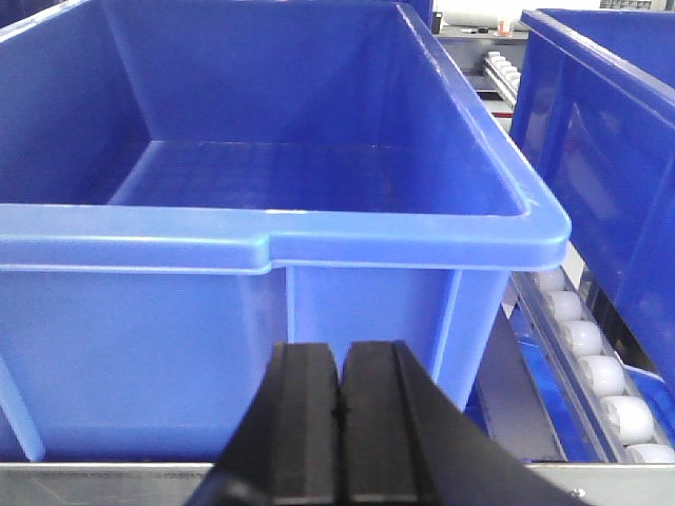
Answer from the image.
A string stretched from the steel rail at (107, 480) to the spot at pixel (639, 484) would measure 0.283 m.
The z-distance from the camera to the spot at pixel (66, 460) is 0.284 m.
The distance of the spot at pixel (66, 460) from the spot at pixel (317, 460) is about 0.270 m.
Of the spot at pixel (91, 141) and the spot at pixel (77, 299), the one nearer the lens is the spot at pixel (77, 299).
In camera coordinates, the steel rail at (107, 480) has a depth of 0.274 m.
From where the picture was taken, the spot at pixel (548, 330) is about 0.426 m away.
The distance from the spot at pixel (91, 141) to the spot at pixel (77, 299) is 0.385 m.
Relative to the camera, the spot at pixel (639, 484) sits at a depth of 0.284 m.
